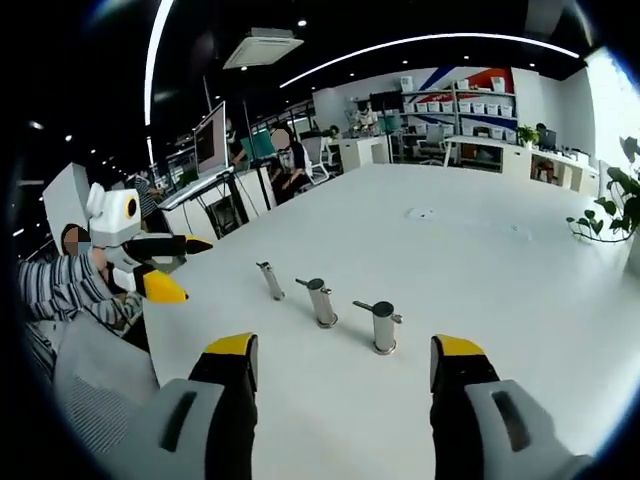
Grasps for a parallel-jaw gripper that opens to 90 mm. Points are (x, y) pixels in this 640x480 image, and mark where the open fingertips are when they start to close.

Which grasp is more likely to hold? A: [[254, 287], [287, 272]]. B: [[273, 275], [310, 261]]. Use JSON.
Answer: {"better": "A", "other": "finger_hits_object"}

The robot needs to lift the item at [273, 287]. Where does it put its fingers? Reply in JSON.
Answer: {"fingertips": [[266, 292], [277, 271]]}

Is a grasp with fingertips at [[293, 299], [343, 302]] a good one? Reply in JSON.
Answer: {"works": true}

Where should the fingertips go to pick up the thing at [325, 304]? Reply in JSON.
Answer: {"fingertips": [[289, 300], [346, 305]]}

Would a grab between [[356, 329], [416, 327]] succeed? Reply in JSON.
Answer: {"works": true}

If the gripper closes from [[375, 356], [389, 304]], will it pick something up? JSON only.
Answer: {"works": true}

